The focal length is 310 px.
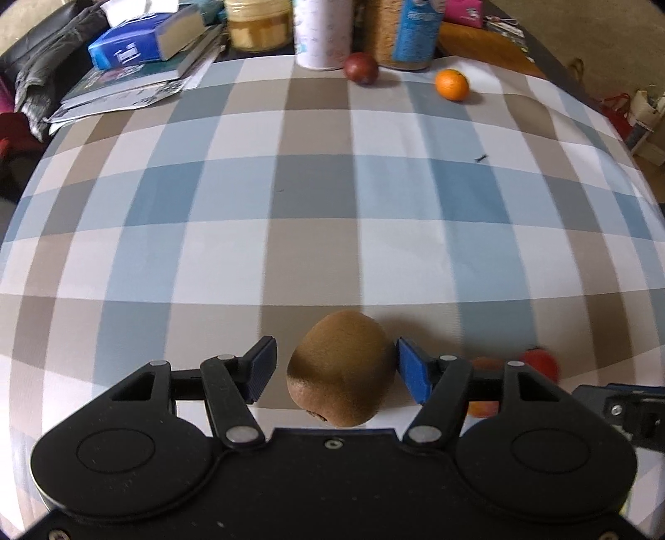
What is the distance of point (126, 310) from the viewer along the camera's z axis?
0.616ft

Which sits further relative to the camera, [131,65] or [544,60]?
[544,60]

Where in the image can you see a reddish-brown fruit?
(484,409)

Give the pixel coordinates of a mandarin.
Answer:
(451, 84)

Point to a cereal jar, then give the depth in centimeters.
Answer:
(411, 33), 25.9 centimeters

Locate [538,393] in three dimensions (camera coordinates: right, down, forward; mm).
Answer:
(62, 37, 74)

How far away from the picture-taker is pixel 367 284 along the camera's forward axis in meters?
0.202

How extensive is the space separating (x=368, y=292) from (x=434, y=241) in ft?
0.210

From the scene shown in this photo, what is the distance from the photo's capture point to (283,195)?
0.753ft

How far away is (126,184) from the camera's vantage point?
0.235m

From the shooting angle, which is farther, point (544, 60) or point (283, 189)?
point (544, 60)

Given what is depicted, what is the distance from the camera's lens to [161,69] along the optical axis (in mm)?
293

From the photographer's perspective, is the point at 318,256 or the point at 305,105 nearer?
the point at 318,256

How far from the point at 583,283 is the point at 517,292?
81mm

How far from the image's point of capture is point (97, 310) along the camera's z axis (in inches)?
7.33

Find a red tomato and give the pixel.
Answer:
[540, 366]

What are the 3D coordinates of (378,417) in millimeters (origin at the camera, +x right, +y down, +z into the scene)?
(26, 86, 167)

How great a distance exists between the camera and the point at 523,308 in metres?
0.197

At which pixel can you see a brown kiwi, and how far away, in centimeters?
[341, 367], 12.8 centimeters

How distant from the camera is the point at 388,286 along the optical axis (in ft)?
0.662

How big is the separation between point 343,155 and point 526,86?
0.305 m

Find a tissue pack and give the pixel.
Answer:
(145, 54)

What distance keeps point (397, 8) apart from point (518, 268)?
0.287 meters
